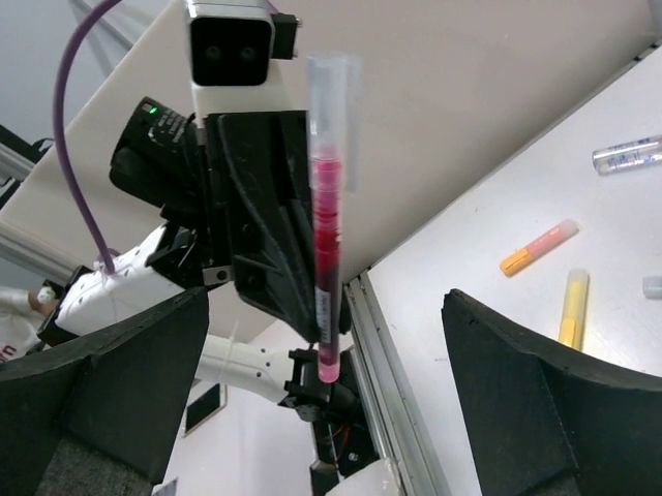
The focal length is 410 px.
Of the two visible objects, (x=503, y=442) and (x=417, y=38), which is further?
(x=417, y=38)

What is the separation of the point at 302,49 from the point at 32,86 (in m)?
1.74

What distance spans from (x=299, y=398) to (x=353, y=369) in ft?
0.52

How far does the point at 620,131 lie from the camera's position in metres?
0.61

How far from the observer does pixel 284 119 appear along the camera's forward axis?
0.21 m

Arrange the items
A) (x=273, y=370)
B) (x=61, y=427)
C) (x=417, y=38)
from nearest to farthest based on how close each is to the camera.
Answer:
(x=61, y=427) → (x=273, y=370) → (x=417, y=38)

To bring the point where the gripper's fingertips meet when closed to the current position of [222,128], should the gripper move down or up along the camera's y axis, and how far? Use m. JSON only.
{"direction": "up", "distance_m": 0.078}

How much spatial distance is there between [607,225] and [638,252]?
0.06m

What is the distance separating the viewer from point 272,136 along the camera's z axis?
0.21 meters

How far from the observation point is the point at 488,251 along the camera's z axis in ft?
2.15

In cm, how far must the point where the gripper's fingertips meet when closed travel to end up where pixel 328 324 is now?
2.1

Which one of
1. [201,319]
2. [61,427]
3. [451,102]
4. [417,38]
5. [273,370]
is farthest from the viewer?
[451,102]

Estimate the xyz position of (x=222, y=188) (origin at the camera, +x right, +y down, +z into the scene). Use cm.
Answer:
(-6.3, -3.0, 21.8)

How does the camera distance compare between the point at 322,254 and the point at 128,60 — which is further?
the point at 128,60

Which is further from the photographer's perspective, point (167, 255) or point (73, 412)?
point (167, 255)

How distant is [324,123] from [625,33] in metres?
0.83

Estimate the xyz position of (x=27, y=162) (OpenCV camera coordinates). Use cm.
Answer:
(-62.2, -16.4, 79.8)

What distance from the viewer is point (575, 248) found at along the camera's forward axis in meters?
0.56

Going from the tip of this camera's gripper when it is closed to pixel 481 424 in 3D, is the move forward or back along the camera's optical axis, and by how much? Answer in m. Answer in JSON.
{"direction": "back", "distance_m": 0.042}

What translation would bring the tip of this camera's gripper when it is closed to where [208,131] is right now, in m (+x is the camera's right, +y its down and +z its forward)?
(-0.063, -0.079, 0.063)

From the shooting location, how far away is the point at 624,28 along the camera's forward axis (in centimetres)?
68.5

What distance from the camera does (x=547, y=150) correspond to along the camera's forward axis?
689 mm

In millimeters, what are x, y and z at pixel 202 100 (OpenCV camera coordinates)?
(-76, -79, 221)

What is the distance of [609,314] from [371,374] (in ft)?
1.17

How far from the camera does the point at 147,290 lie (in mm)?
380

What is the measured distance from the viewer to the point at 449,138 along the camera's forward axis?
0.74m

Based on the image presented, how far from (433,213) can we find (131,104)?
573 millimetres
